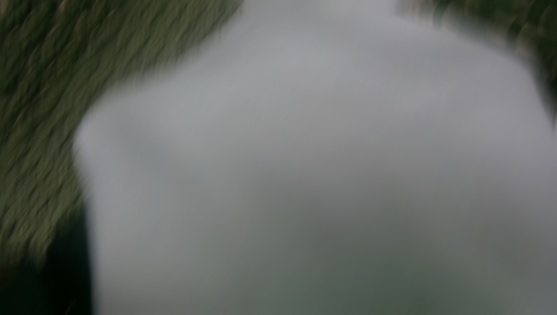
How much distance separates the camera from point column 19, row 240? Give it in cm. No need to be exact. It's 12 centimeters away.
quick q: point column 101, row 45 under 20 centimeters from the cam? Yes
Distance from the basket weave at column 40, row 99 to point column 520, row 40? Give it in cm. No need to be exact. I'd say 21 centimeters.
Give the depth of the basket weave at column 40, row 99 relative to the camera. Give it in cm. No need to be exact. It's 13 centimeters away.
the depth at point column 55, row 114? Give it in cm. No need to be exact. 13 centimeters or so.
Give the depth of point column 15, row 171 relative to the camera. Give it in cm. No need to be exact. I'd say 13 centimeters.
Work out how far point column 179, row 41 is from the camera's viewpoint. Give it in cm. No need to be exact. 14 centimeters, roughly.
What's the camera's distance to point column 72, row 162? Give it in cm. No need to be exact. Somewhere near 12 centimeters.
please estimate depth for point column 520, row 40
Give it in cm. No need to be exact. Roughly 12 centimeters.
